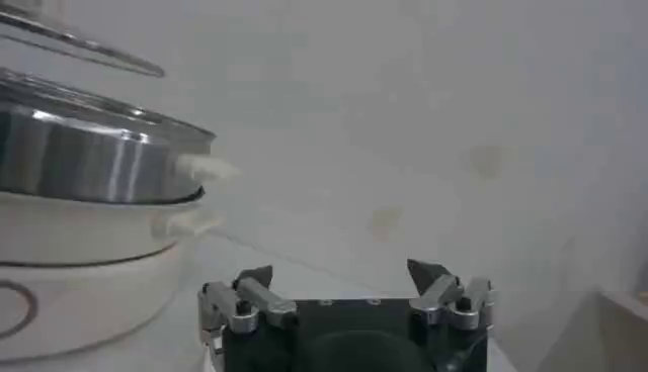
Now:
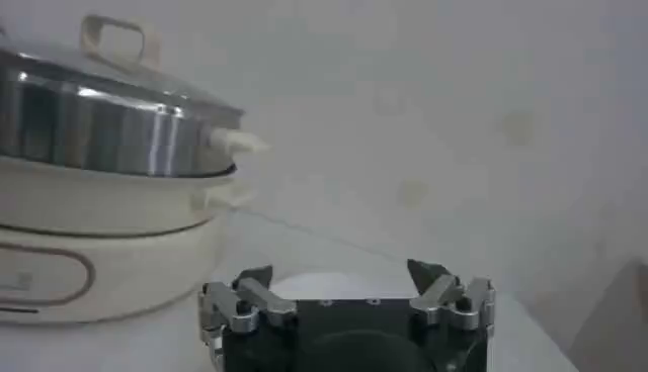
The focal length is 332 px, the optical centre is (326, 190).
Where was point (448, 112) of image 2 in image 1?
[420, 143]
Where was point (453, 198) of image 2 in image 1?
[424, 227]
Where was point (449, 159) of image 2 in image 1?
[421, 188]
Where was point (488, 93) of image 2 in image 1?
[459, 126]
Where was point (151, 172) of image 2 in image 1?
[110, 199]
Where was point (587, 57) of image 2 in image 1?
[549, 98]
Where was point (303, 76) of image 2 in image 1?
[280, 100]
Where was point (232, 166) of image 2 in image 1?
[199, 191]
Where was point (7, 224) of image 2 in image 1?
out of view
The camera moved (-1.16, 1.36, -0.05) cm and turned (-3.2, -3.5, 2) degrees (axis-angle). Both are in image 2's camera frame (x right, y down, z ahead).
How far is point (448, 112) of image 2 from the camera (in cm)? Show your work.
Same point in image 1: (420, 143)
Lens distortion: small
Corrected for the turn = (420, 143) rotated by (3.2, 3.5, -2) degrees = (441, 119)
Shift in x = 441 - 448 = -7 px, too small to triangulate
Depth: about 62.0 cm
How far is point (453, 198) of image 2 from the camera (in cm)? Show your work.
Same point in image 1: (424, 227)
Lens distortion: small
Corrected for the turn = (424, 227) rotated by (3.2, 3.5, -2) degrees = (447, 205)
Shift in y = 205 - 198 = 7 px, too small to triangulate
Depth: about 65.0 cm
